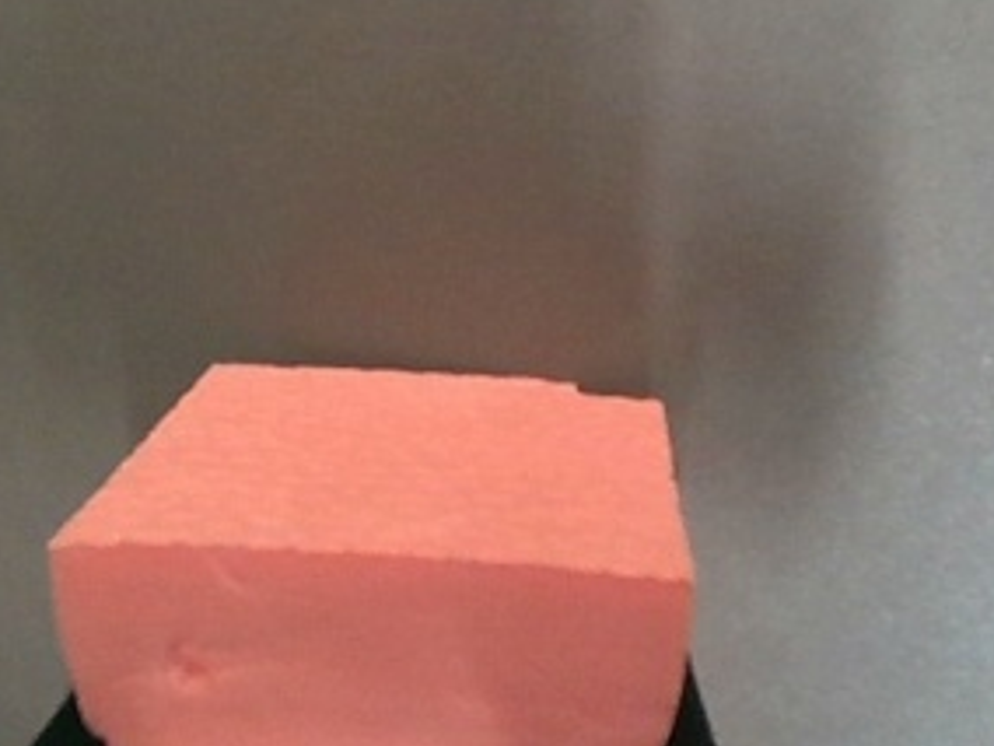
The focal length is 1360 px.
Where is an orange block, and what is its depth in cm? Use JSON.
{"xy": [376, 607], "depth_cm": 12.2}
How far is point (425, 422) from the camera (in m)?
0.157
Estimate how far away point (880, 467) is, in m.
0.169
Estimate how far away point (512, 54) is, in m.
0.171
